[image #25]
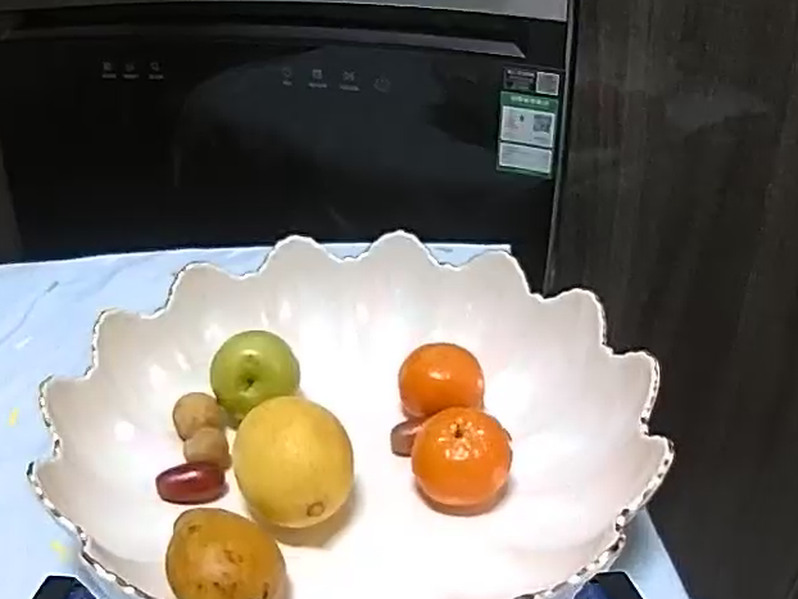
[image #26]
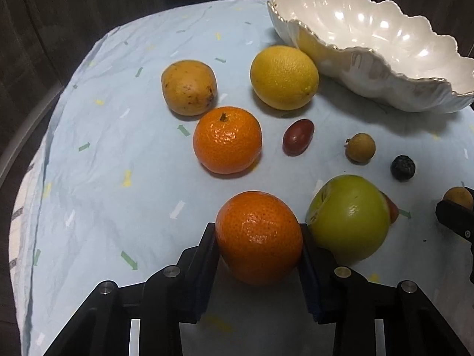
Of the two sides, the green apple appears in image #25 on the left.
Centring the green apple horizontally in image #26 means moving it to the left.
